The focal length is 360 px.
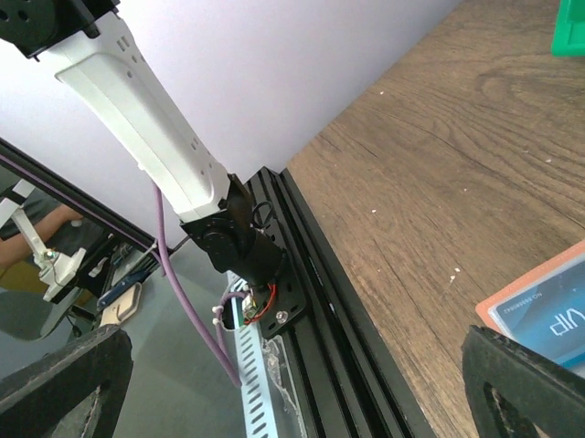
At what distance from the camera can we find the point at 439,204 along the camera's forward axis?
1.221 feet

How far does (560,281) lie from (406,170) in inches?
8.85

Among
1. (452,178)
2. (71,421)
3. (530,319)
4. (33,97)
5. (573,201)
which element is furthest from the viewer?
(33,97)

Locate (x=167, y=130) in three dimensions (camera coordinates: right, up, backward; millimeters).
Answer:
(-111, 80, -322)

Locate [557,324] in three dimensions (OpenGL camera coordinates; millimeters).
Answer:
(175, -70, -232)

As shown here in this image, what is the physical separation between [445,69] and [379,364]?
0.42 meters

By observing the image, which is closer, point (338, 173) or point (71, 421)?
point (71, 421)

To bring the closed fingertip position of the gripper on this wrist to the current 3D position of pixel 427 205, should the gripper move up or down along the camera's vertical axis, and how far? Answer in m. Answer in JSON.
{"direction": "up", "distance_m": 0.049}

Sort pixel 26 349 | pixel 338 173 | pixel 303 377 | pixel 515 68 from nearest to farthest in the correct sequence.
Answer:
1. pixel 303 377
2. pixel 515 68
3. pixel 338 173
4. pixel 26 349

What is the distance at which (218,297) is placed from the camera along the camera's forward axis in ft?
1.81

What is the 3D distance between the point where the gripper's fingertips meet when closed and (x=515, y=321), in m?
0.22

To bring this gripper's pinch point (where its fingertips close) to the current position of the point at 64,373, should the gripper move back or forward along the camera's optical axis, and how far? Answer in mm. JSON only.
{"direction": "back", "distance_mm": 27}

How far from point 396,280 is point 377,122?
0.29 meters

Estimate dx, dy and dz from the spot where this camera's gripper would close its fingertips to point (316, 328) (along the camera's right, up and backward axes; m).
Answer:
(0.027, -0.084, -0.292)

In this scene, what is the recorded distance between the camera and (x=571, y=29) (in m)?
0.36

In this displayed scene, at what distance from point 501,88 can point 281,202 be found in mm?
348

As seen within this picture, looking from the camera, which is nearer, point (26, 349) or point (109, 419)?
point (109, 419)

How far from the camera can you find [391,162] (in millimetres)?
465

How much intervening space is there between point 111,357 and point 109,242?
123.0 cm

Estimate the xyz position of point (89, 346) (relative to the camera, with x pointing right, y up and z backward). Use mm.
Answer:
(-44, -28, -78)

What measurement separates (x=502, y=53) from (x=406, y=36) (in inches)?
10.28

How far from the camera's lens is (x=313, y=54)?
0.65 metres

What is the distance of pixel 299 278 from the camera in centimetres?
43.9

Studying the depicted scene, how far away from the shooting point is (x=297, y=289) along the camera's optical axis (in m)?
0.42

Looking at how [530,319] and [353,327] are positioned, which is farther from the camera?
[353,327]

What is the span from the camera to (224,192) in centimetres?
38.7

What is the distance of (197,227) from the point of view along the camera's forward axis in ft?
1.28
